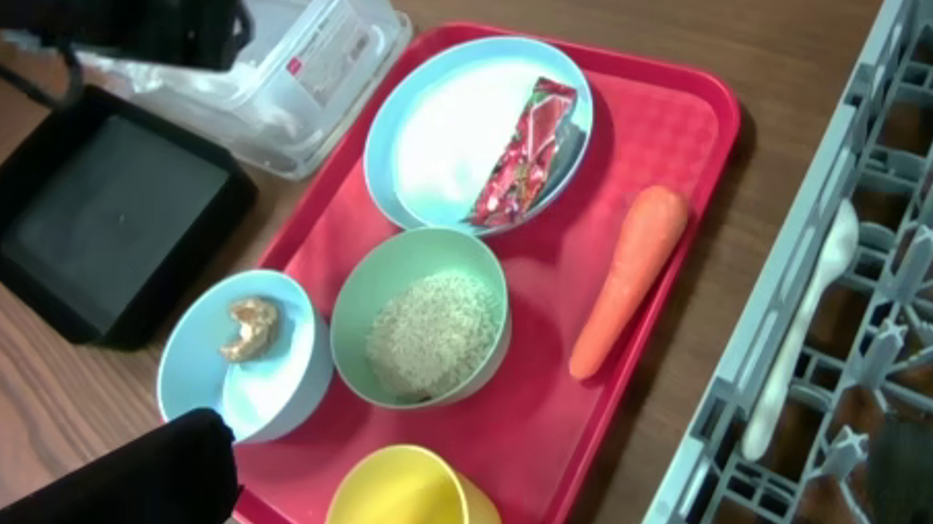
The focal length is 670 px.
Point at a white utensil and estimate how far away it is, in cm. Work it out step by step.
Location: (841, 238)
Edges: (750, 458), (853, 213)
Size in pixels = √((853 - 750)² + (458 - 213)²) = 266 px
Actual size ≈ 14.7 cm
Distance = focal length · actual size / size in pixels = 670 · 14.7 / 266 = 37.0 cm
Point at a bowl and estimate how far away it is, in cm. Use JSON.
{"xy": [263, 393], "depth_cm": 46.2}
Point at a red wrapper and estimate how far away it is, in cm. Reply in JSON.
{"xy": [521, 172], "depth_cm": 48.1}
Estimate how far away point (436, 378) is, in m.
0.42
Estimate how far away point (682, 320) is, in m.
0.41
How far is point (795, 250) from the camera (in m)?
0.33
